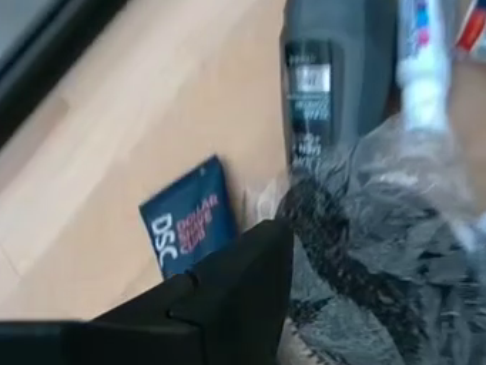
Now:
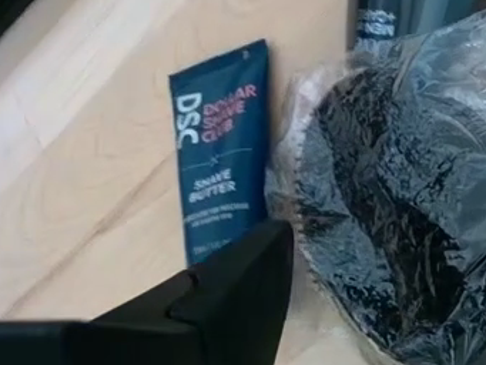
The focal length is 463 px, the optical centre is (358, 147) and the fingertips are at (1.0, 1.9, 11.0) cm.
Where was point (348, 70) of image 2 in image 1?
[293, 180]
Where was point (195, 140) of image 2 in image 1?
[175, 255]
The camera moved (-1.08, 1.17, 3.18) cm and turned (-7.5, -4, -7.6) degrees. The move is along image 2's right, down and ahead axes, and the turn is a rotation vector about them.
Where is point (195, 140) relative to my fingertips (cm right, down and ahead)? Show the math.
In image 1: (175, 255)
Lens distortion: small
Corrected for the turn = (175, 255) rotated by (7.5, 4, 7.6) degrees = (206, 169)
Parallax in y = 169 - 140 = 29 px
Pixels from centre = 169 - 147 = 22 px
Depth = (focal length * move down - pixels from centre * move ahead) / parallax = (463 * 1.17 - 22 * 3.18) / 29 = (541.71 - 69.96) / 29 = 471.75 / 29 = 16.3 cm
Right of the camera = (x - centre x) * depth / focal length = (195 - 358) * 16.3 / 463 = -5.7 cm
Down from the camera = (y - centre y) * depth / focal length = (140 - 147) * 16.3 / 463 = -0.2 cm
Offset = (right, down, depth) - fingertips = (-5.7, -0.2, 16.3) - (1.0, 1.9, 11.0) = (-6.7, -2.1, 5.3) cm
Would the fingertips close on that exact spot? no
